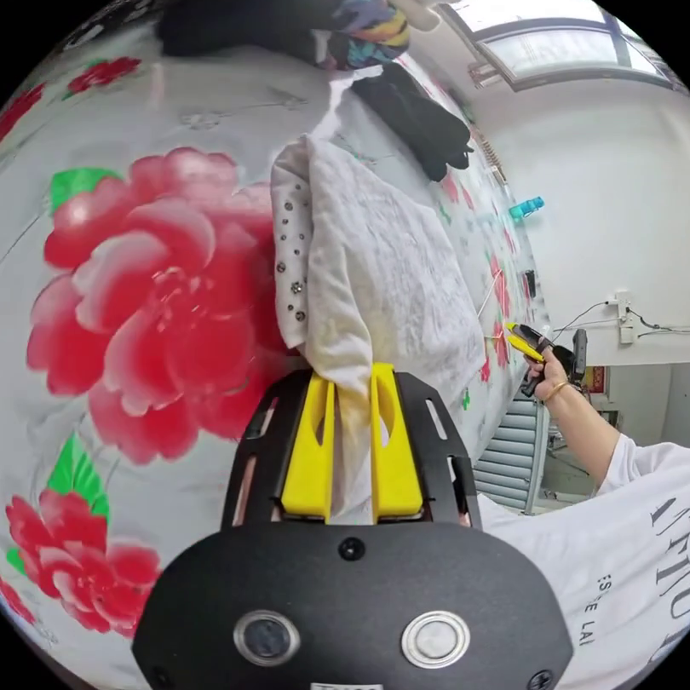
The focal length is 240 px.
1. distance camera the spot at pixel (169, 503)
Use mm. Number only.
92
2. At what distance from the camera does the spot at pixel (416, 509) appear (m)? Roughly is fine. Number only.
0.06
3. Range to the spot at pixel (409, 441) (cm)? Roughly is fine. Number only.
8
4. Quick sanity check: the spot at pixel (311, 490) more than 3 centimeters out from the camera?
yes
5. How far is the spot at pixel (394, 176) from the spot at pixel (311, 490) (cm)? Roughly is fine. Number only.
36
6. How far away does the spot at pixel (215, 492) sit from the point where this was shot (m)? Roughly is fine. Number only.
0.11
